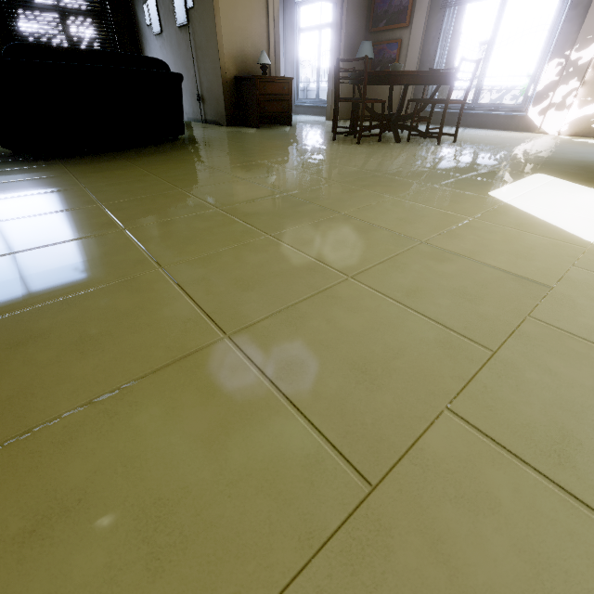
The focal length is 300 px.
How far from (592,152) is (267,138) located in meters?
4.06

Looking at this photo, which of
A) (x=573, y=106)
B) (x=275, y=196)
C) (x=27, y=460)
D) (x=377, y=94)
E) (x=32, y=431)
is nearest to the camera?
(x=27, y=460)

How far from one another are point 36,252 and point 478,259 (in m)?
1.80

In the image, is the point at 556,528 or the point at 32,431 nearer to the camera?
the point at 556,528

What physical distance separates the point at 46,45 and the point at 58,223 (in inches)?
90.3

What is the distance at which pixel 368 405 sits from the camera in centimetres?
64

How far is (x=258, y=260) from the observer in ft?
3.88

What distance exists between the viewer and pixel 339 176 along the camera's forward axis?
2385mm

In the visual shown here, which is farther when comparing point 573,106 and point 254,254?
point 573,106

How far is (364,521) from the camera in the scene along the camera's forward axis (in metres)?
0.46

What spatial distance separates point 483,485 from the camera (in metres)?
0.51

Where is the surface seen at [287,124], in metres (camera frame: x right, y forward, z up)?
(-0.20, 6.07, 3.52)

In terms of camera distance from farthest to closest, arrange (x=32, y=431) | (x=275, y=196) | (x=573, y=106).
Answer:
(x=573, y=106) → (x=275, y=196) → (x=32, y=431)

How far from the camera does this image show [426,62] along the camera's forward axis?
6203 millimetres

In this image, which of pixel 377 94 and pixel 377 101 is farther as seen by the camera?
pixel 377 94

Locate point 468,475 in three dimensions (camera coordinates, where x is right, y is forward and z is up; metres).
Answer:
(0.30, 0.52, -0.31)

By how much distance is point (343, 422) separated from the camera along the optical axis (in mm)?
601

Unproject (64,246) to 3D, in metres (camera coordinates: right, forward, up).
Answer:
(-1.00, 1.27, 0.22)

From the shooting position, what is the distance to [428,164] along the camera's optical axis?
2828 mm

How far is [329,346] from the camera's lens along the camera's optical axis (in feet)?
2.56

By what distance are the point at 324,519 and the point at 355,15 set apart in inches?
357

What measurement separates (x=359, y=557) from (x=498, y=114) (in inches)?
291

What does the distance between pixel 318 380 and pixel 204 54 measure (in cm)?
700
